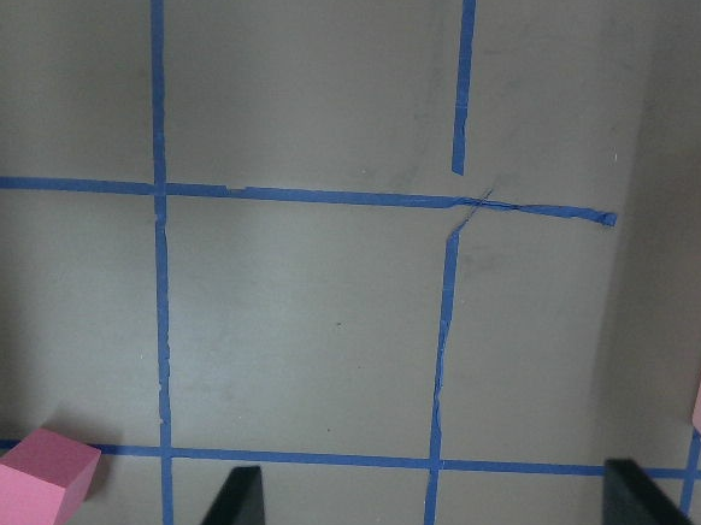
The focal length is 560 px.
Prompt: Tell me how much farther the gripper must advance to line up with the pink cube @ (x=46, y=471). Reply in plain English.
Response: In the pointing direction, the distance still to close between the jaws and the pink cube @ (x=46, y=471) is 10.9 inches.

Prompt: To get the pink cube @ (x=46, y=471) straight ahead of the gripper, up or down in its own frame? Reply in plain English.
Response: In gripper coordinates, pointing straight at the pink cube @ (x=46, y=471) requires the gripper to move down.

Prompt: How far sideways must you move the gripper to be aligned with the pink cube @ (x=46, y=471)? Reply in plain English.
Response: Taken left-right from the claw, the pink cube @ (x=46, y=471) is located 11.5 inches to the left.

